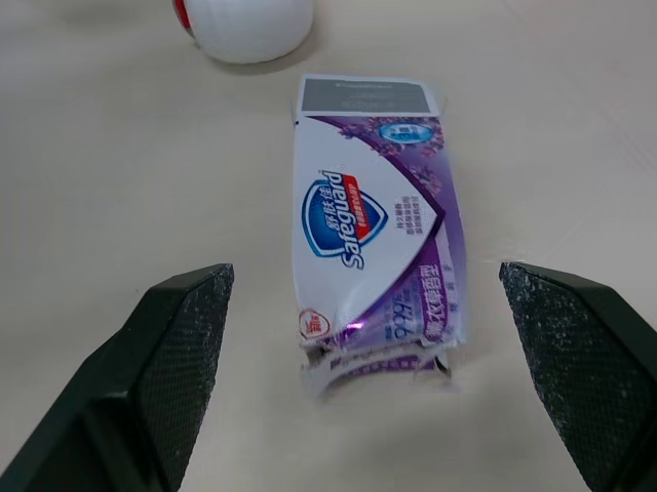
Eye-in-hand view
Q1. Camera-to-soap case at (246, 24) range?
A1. 18.3 cm.

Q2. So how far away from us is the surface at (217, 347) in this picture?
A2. 9.3 cm.

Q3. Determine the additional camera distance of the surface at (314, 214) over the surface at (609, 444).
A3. 6.8 cm.

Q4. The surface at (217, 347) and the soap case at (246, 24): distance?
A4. 15.5 cm.

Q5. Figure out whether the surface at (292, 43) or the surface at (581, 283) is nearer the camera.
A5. The surface at (581, 283).

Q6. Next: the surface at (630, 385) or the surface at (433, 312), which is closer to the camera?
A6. The surface at (630, 385).

